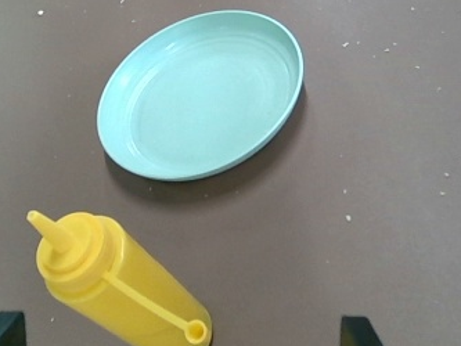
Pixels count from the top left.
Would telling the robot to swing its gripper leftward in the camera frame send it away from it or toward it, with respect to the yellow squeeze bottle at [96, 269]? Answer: Toward it
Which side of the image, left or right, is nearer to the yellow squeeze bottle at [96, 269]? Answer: Left
